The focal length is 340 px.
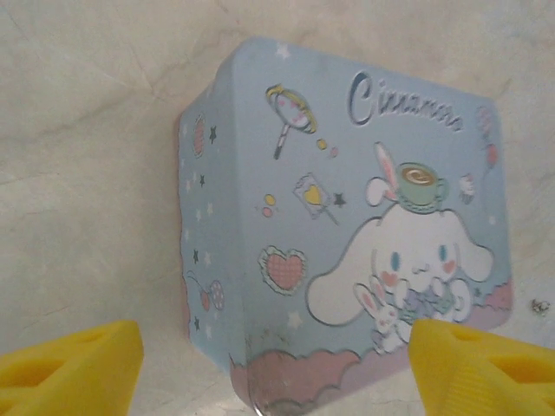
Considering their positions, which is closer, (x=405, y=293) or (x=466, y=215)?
(x=405, y=293)

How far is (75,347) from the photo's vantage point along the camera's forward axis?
0.241 ft

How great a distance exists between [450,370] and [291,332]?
5.1 centimetres

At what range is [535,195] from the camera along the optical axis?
1.287ft

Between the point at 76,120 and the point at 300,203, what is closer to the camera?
the point at 300,203

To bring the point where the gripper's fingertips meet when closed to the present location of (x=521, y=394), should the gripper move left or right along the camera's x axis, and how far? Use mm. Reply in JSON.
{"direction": "right", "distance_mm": 40}

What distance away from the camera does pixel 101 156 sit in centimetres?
15.3

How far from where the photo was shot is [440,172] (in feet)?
0.536

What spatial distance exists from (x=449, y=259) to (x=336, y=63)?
107 mm

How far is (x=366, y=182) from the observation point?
0.446ft

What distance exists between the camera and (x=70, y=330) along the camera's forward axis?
0.143m

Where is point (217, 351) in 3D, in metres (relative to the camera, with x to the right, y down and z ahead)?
(-0.021, 0.054, 0.129)

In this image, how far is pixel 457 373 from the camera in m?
0.071

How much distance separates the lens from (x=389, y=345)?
13.8cm

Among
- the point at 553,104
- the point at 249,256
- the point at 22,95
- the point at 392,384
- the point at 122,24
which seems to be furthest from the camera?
the point at 553,104

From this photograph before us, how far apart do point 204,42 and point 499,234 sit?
0.645 feet

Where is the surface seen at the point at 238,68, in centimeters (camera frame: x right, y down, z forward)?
(-1.1, -4.5, 10.8)

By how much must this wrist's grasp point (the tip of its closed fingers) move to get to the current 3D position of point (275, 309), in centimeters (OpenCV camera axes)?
(0.0, -0.3, 1.7)

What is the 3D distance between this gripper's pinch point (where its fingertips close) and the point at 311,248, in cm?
3.7

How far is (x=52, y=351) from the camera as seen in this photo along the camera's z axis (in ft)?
0.236

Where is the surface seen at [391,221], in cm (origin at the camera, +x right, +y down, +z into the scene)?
(5.0, 0.5, 14.3)

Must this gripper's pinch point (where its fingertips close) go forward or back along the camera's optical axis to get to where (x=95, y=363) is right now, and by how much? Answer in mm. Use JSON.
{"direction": "back", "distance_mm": 22}

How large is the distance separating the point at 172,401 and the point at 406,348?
11.2cm

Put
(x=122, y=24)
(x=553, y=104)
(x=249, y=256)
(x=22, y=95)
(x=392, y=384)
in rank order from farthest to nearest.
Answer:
(x=553, y=104) → (x=392, y=384) → (x=122, y=24) → (x=22, y=95) → (x=249, y=256)

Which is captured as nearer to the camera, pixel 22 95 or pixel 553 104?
pixel 22 95

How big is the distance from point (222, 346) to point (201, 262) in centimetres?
3.5

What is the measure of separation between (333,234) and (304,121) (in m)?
0.042
